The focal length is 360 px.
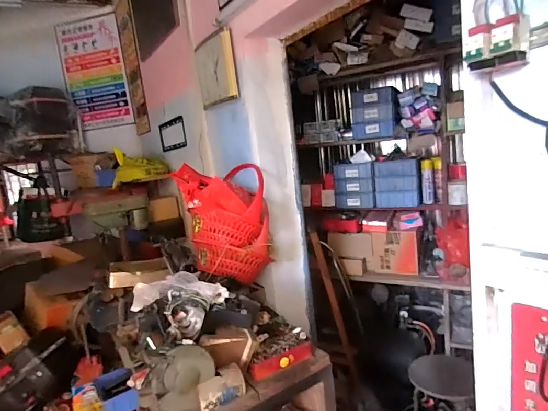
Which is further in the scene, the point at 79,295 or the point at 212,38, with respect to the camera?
the point at 79,295

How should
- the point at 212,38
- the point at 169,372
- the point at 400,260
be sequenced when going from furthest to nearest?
1. the point at 400,260
2. the point at 212,38
3. the point at 169,372

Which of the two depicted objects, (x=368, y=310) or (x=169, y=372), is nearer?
(x=169, y=372)

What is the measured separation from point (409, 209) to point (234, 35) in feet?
4.695

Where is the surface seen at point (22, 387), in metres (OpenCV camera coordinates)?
(-1.317, 0.953, 1.888)

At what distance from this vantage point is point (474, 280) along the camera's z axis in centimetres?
85.7

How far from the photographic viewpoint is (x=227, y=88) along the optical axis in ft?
5.535

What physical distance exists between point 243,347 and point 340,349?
48.61 inches

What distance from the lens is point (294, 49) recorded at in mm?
2143

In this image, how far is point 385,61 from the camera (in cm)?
206.2

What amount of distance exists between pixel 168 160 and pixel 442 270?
1.986m

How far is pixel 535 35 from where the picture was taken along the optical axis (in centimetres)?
66.5

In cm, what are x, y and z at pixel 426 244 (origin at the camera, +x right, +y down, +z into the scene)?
(100.9, 26.0, 238.1)

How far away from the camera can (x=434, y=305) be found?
2.558 metres

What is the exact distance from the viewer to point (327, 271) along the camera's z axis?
2126 mm

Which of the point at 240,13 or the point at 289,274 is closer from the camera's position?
the point at 240,13

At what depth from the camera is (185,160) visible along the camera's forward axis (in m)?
2.477

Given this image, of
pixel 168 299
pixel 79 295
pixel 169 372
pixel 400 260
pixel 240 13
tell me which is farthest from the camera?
pixel 79 295

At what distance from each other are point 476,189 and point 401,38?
142.7 centimetres

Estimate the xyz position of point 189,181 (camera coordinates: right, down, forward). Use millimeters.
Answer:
(-339, -97, 1440)

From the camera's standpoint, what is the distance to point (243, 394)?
1.138 m

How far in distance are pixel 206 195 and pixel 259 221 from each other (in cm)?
24.0

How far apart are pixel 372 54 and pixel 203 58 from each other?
0.956m
